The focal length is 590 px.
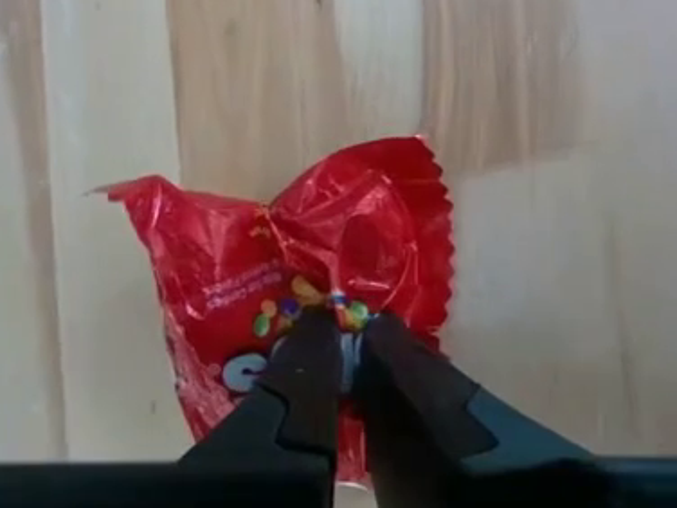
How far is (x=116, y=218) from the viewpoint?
0.425 ft

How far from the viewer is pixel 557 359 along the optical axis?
0.309ft

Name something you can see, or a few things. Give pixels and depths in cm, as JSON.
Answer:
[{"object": "red candy", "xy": [294, 292], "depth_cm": 10.7}]

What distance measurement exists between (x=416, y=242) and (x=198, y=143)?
0.052 m

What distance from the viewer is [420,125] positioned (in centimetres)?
10.4

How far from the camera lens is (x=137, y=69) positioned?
0.129 meters

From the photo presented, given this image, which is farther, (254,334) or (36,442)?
(36,442)

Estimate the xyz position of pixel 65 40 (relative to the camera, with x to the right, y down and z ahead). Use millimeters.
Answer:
(-67, -52, 138)

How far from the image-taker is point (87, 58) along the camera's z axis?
0.444 feet

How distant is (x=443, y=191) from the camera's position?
0.336ft

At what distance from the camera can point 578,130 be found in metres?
0.094

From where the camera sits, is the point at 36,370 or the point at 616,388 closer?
the point at 616,388

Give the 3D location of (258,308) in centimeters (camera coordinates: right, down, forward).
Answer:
(-1.5, 1.0, 10.7)

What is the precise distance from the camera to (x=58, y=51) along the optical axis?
13.9 cm

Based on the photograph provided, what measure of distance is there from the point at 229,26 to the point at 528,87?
62 mm

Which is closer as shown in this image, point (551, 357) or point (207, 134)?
point (551, 357)

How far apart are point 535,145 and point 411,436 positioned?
0.170ft

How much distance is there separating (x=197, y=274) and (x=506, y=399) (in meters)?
0.057
